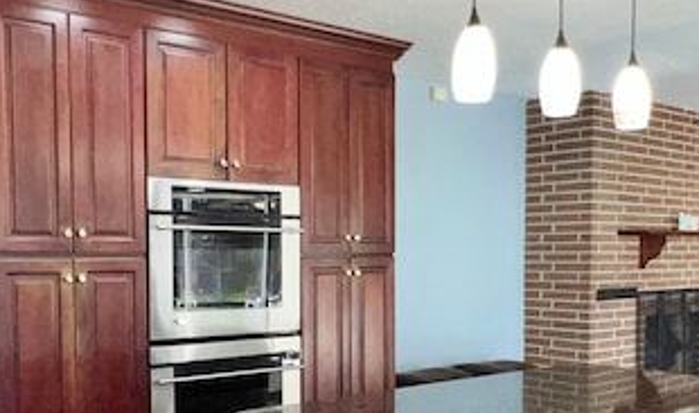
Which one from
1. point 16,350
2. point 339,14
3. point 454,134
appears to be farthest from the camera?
point 454,134

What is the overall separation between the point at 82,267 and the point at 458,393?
1.38 meters

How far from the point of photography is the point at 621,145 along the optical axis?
4.97 meters

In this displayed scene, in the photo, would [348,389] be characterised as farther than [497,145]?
No

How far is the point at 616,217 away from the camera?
492 centimetres

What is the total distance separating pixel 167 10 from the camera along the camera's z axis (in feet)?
10.2

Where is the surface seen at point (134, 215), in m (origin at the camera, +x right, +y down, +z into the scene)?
(-0.79, 0.04, 3.02)

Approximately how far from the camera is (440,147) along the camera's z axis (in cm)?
472

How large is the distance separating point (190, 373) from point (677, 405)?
175cm

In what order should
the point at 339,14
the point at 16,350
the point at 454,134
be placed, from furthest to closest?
the point at 454,134 → the point at 339,14 → the point at 16,350

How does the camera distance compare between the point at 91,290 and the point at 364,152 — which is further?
the point at 364,152

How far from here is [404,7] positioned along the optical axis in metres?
3.26

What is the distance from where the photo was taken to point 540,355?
5050mm

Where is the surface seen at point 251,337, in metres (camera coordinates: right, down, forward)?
(-0.40, 0.53, 3.28)

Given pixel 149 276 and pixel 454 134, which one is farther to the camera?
pixel 454 134

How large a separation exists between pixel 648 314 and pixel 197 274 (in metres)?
3.25

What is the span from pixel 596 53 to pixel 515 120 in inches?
48.7

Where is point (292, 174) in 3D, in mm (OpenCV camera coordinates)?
(-241, -128, 3454)

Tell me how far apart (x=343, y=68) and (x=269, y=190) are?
0.68 m

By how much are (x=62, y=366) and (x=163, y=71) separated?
1.14m

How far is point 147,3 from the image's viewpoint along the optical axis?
10.0ft

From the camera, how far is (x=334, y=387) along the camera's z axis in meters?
3.57

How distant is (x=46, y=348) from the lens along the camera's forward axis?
9.19 feet
